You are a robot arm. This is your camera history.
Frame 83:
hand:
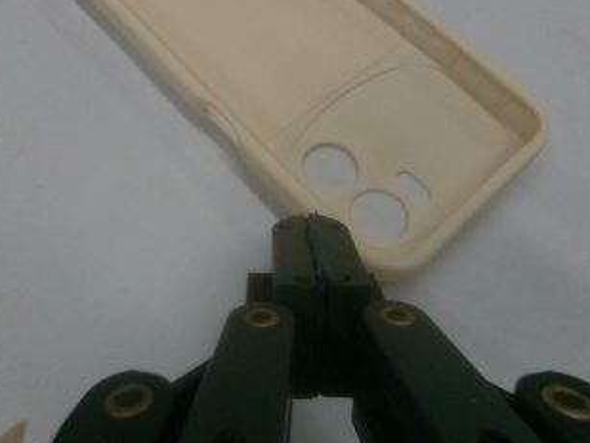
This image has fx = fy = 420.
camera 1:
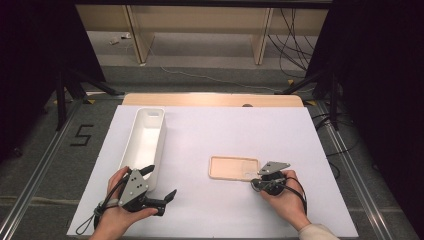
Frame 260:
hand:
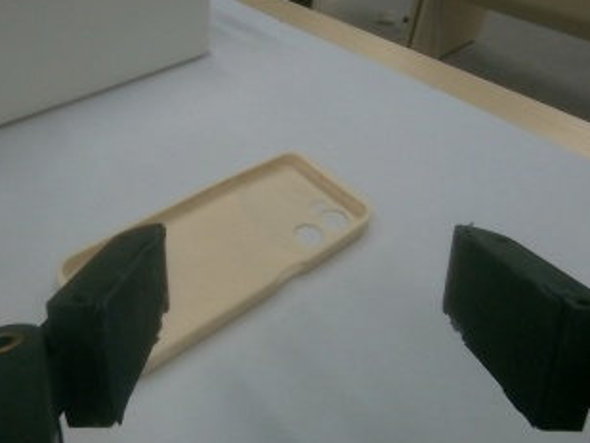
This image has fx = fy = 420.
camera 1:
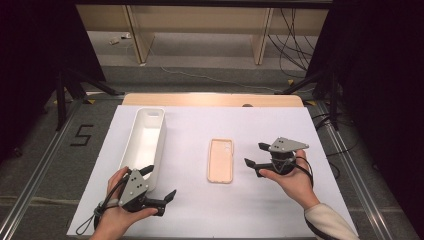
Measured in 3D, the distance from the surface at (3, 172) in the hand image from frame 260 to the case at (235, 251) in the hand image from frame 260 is 175 millimetres.
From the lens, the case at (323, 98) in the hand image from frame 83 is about 143 millimetres away.
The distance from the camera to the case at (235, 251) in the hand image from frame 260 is 235 millimetres.
